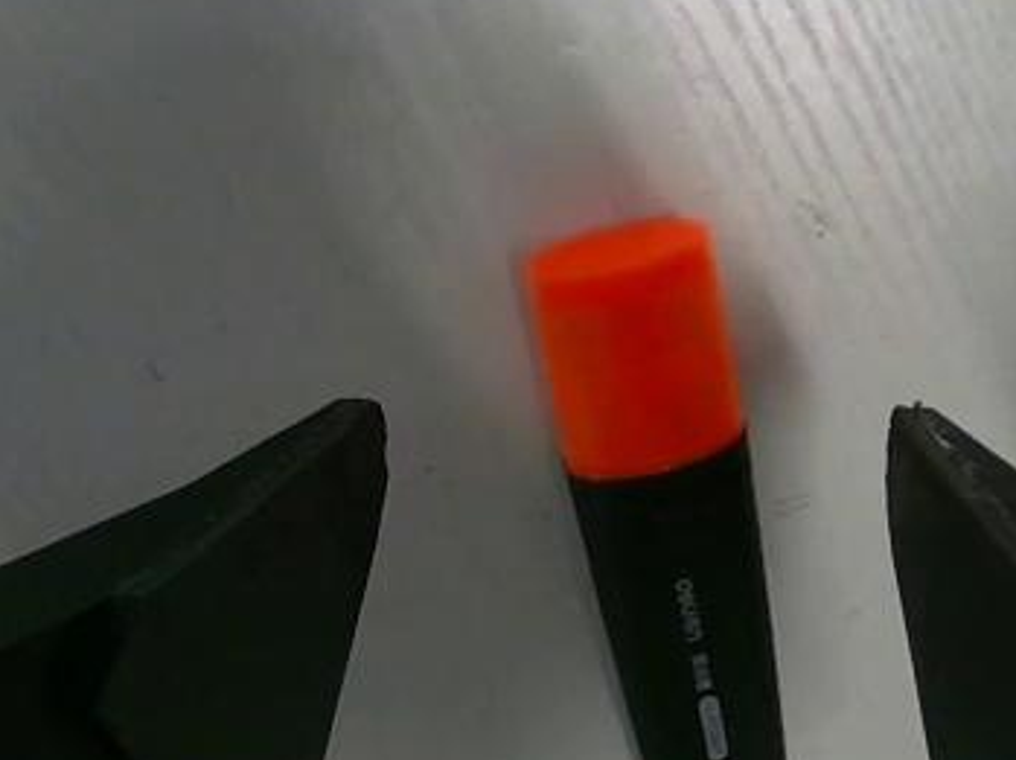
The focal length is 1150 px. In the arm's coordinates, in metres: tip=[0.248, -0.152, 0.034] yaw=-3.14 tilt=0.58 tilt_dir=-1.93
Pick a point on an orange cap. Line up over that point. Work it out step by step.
Orange cap: at (644, 368)
Where the gripper would land: (618, 400)
Error right in the picture ≈ 0.004 m
Error up in the picture ≈ 0.004 m
Picture right, in the arm's axes = (cos(yaw), sin(yaw)) = (cos(-3.14), sin(-3.14)) = (-1.000, -0.002)
Picture up, in the arm's axes = (-sin(yaw), cos(yaw)) = (0.002, -1.000)
Move = error right × picture right + error up × picture up = 0.004 × (-1.000, -0.002) + 0.004 × (0.002, -1.000) = (-0.004, -0.004) m
New position = tip + move = (0.248, -0.152) + (-0.004, -0.004) = (0.244, -0.156) m
Distance to move = √((-0.004)² + (-0.004)²) = 0.006 m
Lined up to begin with (within 0.02 m)? 0.006 < 0.02, so yes
